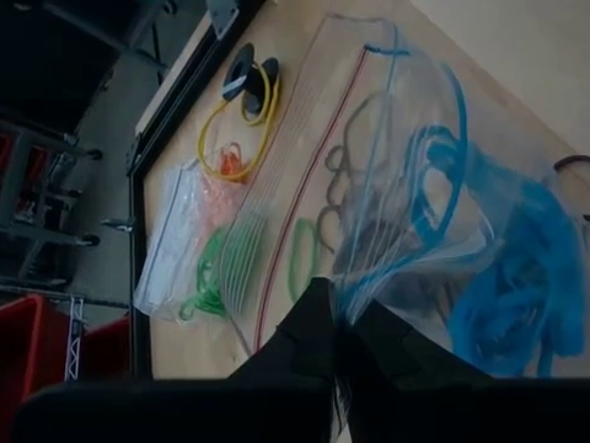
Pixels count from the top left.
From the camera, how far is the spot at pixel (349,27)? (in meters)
0.382 m

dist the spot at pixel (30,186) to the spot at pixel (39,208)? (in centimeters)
25.6 cm

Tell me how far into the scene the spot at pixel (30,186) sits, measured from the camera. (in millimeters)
3601 mm

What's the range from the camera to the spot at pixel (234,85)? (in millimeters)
447 mm

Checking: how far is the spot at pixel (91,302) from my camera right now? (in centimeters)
128.1 cm

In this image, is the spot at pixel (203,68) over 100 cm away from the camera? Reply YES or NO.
NO

